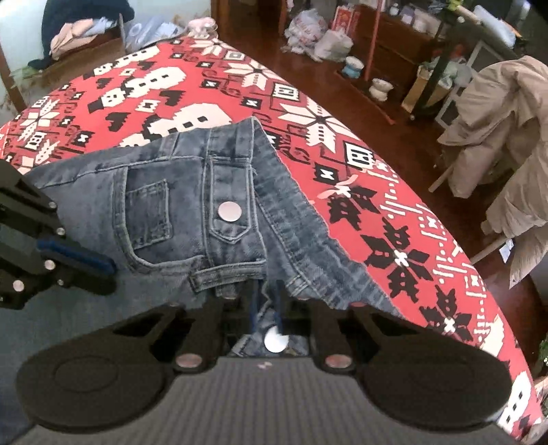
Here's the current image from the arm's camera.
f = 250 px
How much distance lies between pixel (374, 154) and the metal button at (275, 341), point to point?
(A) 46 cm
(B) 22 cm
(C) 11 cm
B
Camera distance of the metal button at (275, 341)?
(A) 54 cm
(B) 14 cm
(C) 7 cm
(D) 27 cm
B
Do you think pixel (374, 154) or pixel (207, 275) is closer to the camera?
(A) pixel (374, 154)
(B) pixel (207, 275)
B
